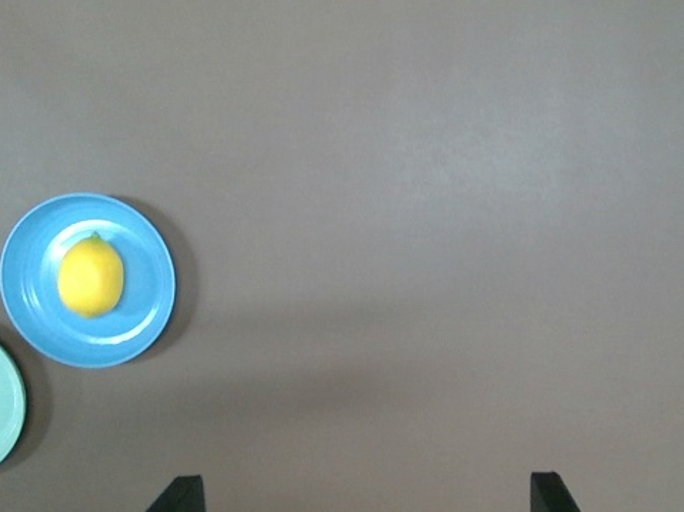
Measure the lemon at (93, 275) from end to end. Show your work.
Real size ≈ 7.4 cm
Edge pixels: (65, 304), (116, 253)
Apparent size = √((116 - 65)² + (304 - 253)²) = 72 px
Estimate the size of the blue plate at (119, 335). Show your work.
Real size ≈ 19.6 cm
Edge pixels: (0, 280), (174, 280)
Apparent size = 174 - 0 = 174 px
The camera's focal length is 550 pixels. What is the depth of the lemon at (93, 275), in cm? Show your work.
Distance from the camera = focal length × real size / apparent size = 550 × 7.4 / 72 = 56.5 cm
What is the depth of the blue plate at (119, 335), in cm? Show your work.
Distance from the camera = focal length × real size / apparent size = 550 × 19.6 / 174 = 62.0 cm
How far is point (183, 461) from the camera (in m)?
0.668
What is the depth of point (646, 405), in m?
0.660
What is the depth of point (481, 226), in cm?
63.7
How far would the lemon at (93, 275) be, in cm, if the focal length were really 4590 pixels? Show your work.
Distance from the camera = focal length × real size / apparent size = 4590 × 7.4 / 72 = 471.8 cm
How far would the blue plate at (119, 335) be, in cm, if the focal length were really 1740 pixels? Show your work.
Distance from the camera = focal length × real size / apparent size = 1740 × 19.6 / 174 = 196.0 cm
